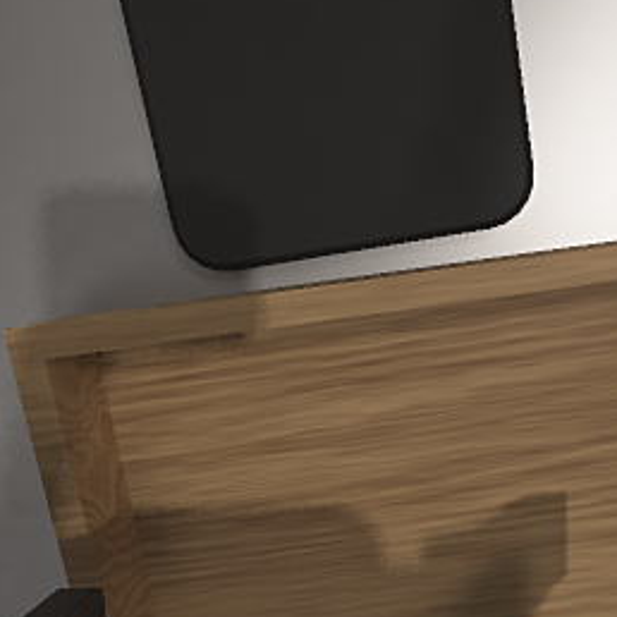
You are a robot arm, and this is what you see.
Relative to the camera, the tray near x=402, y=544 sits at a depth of 16.3 centimeters.
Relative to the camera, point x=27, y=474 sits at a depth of 18.0 centimeters.
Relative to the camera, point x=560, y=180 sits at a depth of 15.3 centimeters.
